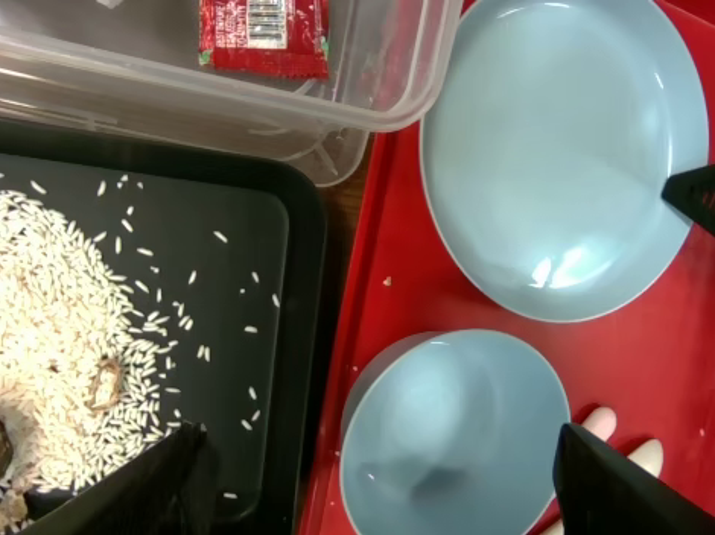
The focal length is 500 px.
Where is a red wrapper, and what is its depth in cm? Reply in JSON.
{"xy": [262, 35], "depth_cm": 21.3}
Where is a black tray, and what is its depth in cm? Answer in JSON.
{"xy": [250, 198], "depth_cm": 23.0}
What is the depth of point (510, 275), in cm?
27.8
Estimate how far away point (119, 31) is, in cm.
20.5
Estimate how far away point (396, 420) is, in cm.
26.5
